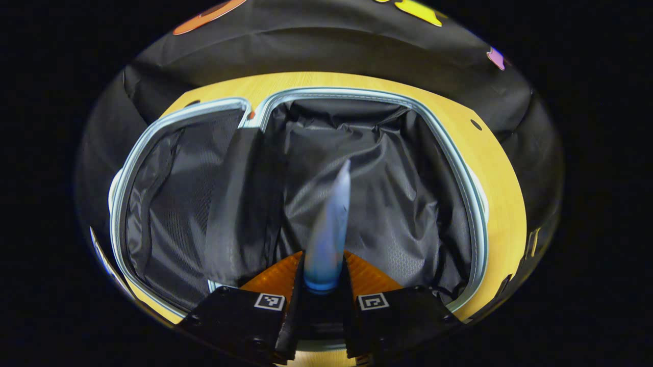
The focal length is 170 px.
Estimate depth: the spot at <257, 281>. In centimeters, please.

8.0

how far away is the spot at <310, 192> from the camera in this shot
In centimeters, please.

18.7

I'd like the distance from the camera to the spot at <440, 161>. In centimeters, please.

16.3

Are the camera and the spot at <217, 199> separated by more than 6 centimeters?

Yes.

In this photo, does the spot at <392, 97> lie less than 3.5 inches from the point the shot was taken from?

No.

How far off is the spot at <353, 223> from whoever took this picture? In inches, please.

7.0

